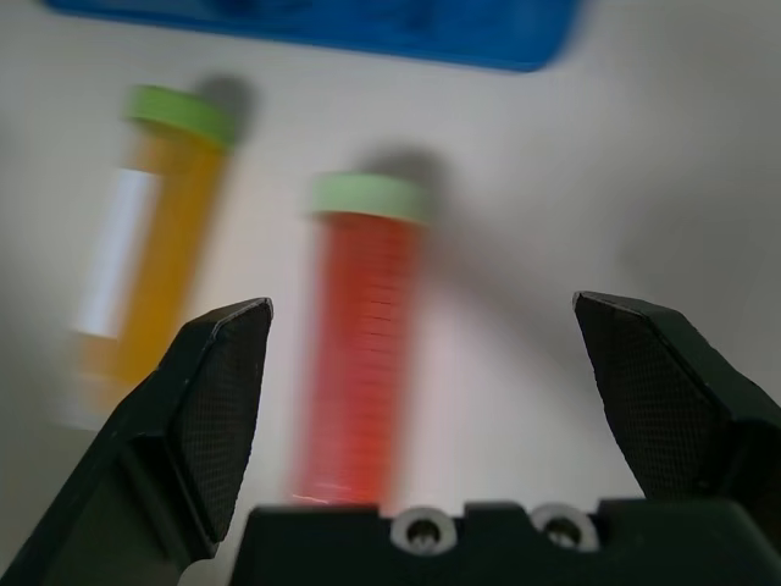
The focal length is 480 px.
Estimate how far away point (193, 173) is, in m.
0.162
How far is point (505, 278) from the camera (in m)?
0.149
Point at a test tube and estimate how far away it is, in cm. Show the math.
Location: (372, 214)
Edges: (317, 336), (408, 343)
Span in pixels = √((408 − 317)² + (343 − 336)²) = 91 px
Real span ≈ 2.7 cm
Distance = focal length × real span / span in pixels = 480 × 2.7 / 91 = 14.2 cm
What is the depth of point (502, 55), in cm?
15.3
